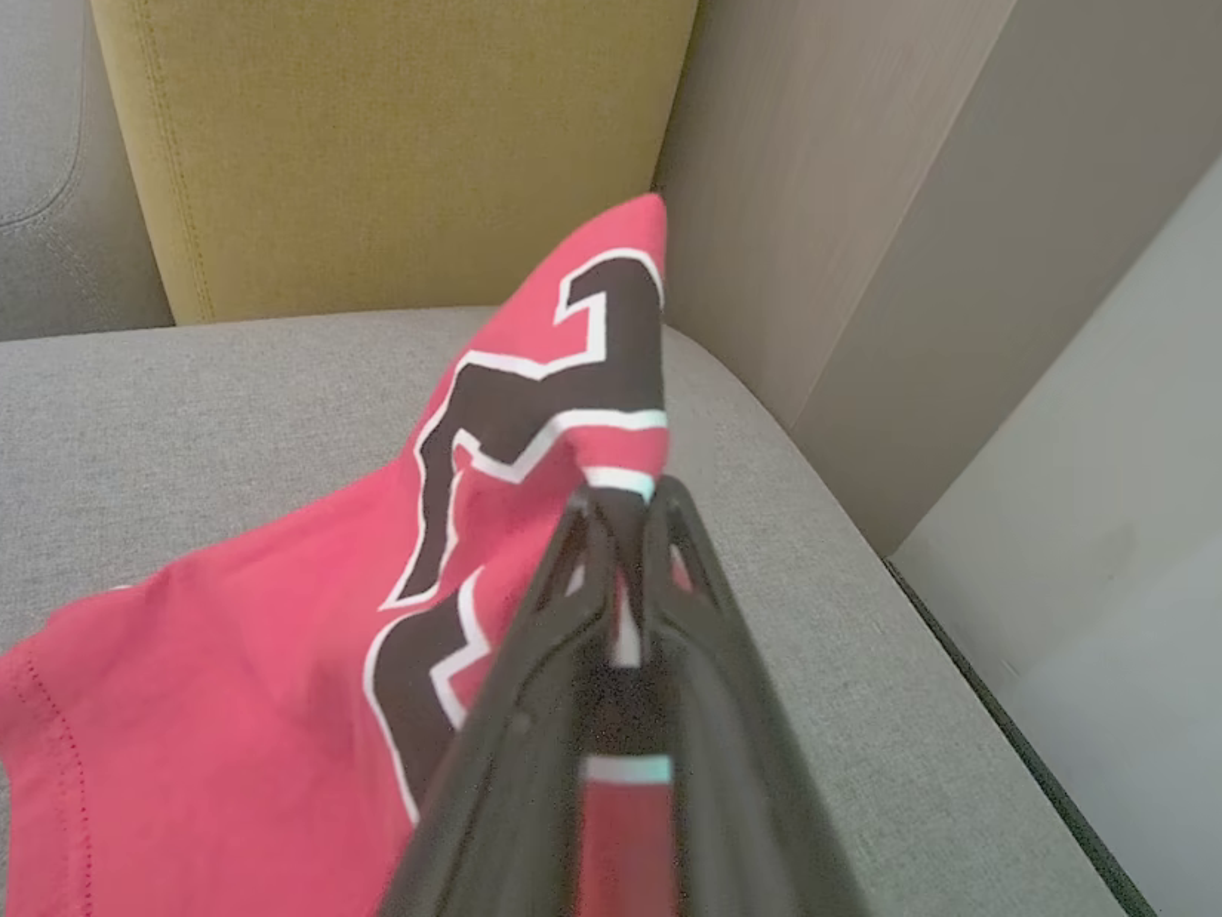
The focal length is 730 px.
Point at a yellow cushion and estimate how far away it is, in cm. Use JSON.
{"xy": [391, 22], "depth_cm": 34.2}
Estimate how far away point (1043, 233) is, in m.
0.39
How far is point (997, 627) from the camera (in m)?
0.59
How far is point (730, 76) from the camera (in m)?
0.44
